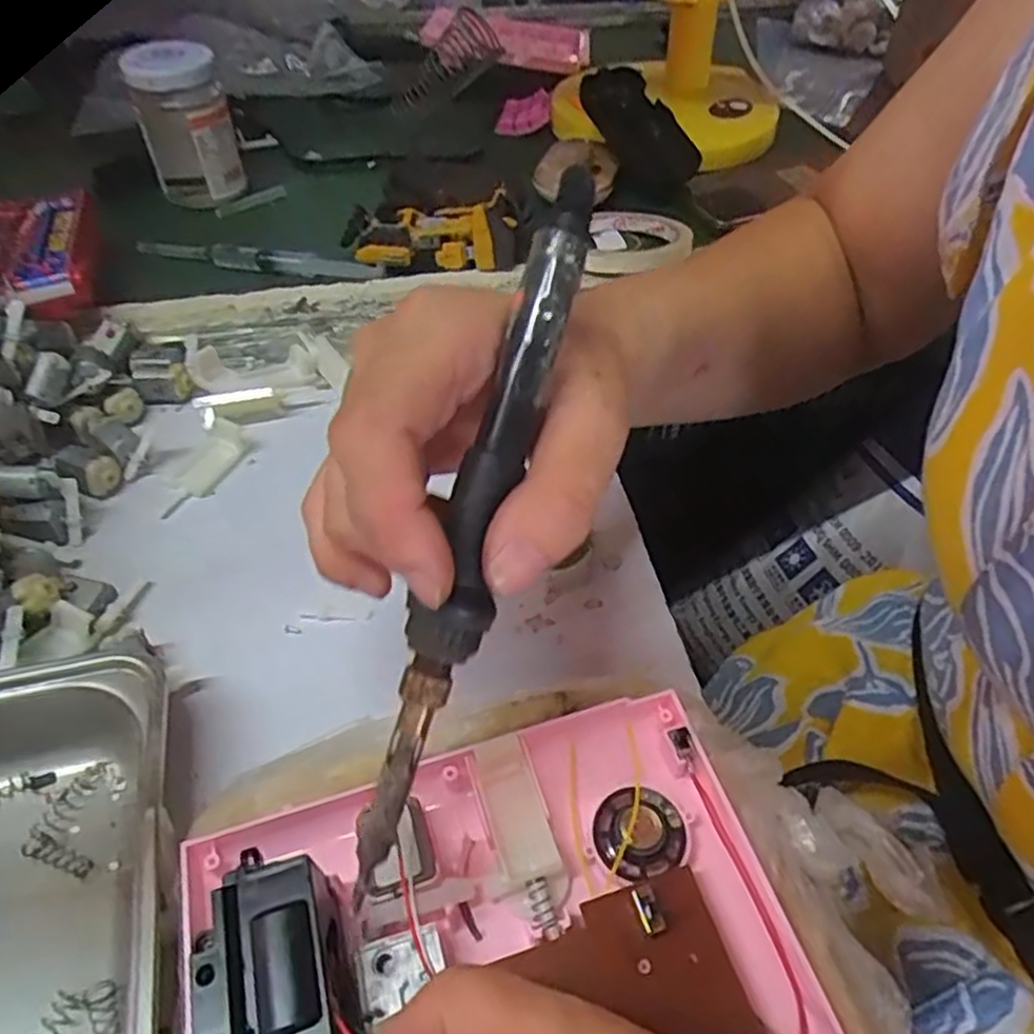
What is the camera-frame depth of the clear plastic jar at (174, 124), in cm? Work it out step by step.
Edges: (160, 40), (210, 209)
Real size across the line of sight ~ 12.9 cm
Size in the image = sqrt((210 - 160)**2 + (209 - 40)**2) = 176 px
Focal length ~ 750 px
Distance from the camera = focal length * real size / size in the image = 750 * 12.9 / 176 = 55.0 cm
